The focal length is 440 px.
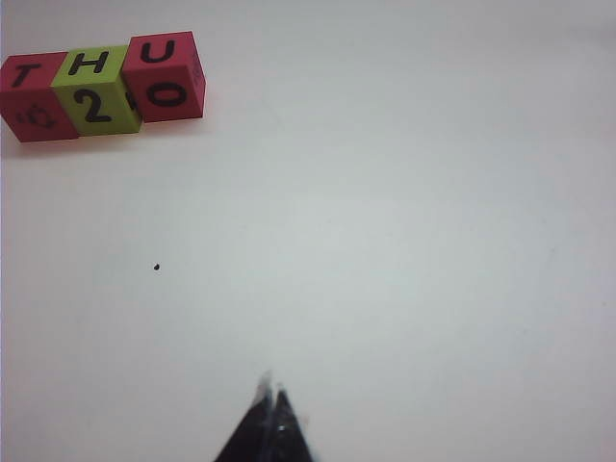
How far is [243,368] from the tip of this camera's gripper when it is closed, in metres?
0.15

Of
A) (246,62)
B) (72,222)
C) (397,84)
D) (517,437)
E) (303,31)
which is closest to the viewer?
(517,437)

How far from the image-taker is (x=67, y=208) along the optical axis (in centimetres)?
31.9

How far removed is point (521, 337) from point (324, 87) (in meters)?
0.27

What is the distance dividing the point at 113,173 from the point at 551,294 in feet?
1.04

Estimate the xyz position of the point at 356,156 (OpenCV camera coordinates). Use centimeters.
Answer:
(3.4, -5.7, 34.0)

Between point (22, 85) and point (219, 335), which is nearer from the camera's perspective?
point (219, 335)

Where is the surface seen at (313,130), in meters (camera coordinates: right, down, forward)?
(0.000, -0.082, 0.362)

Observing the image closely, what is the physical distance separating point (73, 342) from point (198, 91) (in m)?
0.22

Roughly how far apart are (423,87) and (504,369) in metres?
0.26

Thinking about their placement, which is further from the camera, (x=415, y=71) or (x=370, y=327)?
(x=415, y=71)

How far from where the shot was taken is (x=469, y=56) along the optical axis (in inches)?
16.41

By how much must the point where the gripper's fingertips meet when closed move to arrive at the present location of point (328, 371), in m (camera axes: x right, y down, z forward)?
(0.017, 0.040, 0.143)

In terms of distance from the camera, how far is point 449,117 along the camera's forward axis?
36.3 cm

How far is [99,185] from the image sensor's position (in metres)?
0.33

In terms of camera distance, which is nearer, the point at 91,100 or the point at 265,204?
the point at 265,204

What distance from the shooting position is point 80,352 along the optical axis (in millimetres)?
251

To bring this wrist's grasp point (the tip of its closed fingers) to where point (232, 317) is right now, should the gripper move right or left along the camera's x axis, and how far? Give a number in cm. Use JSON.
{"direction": "left", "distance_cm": 3.9}

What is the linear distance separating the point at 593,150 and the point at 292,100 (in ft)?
0.80

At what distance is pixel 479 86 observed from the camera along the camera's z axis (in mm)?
388

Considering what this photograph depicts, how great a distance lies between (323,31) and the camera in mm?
457

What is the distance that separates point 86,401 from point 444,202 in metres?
0.25

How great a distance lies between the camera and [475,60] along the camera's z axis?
41.3cm

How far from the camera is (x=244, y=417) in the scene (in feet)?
0.74

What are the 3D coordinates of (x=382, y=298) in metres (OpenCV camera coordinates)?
(0.042, 0.042, 0.264)

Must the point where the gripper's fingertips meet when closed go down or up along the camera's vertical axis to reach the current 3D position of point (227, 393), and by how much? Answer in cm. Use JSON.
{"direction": "down", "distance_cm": 5.0}

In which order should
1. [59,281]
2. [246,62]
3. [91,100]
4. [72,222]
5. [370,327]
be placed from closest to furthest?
1. [370,327]
2. [59,281]
3. [72,222]
4. [91,100]
5. [246,62]
